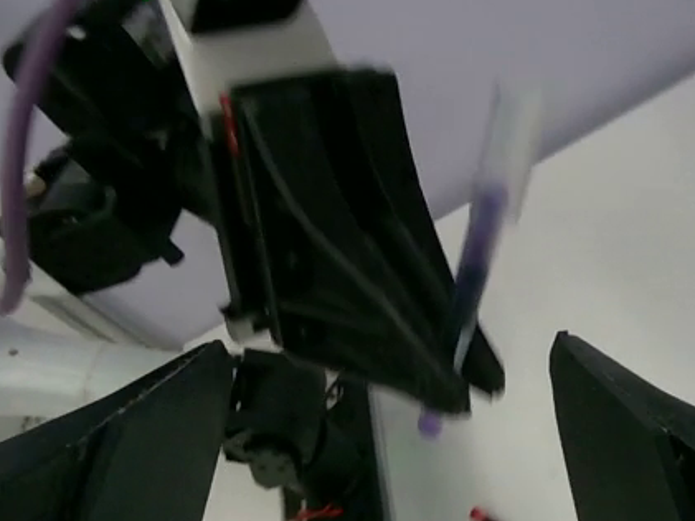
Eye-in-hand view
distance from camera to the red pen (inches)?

18.8 in

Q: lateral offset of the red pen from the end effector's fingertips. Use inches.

2.2 in right

